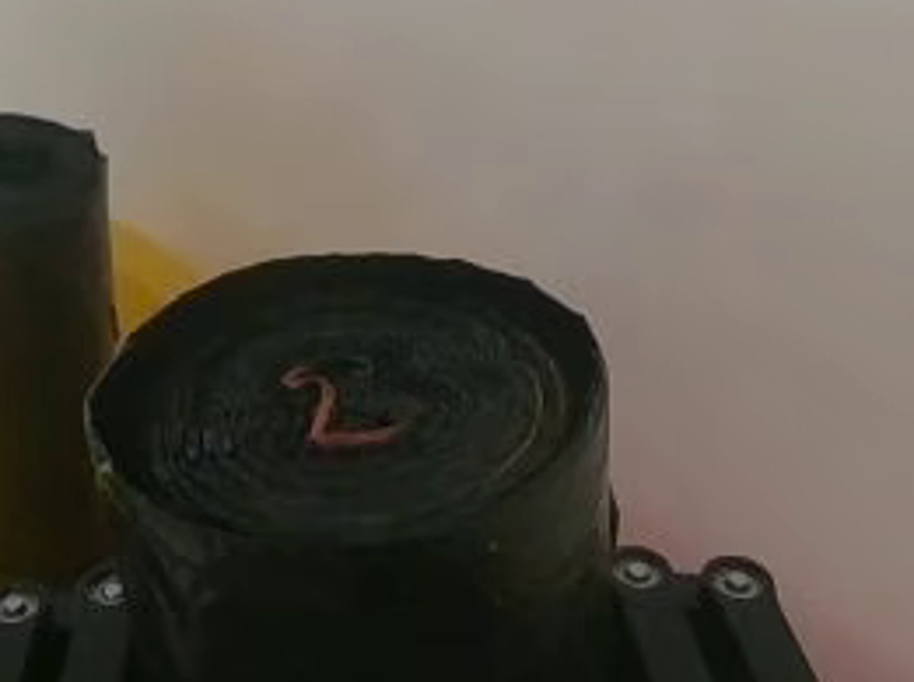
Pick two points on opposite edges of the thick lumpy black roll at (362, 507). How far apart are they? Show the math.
Physical size ≈ 4.5 cm
Opposite edges: (113, 507), (607, 507)
Size in pixels = 607 − 113 = 494 px
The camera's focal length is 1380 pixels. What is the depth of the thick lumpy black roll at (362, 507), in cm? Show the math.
Depth = focal length × physical size ÷ size in pixels = 1380 × 4.5 ÷ 494 = 12.6 cm
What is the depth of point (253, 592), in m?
0.116
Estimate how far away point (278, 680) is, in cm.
11.8
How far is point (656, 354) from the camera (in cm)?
33.1
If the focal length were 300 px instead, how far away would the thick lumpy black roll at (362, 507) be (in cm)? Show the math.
Depth = focal length × physical size ÷ size in pixels = 300 × 4.5 ÷ 494 = 2.7 cm
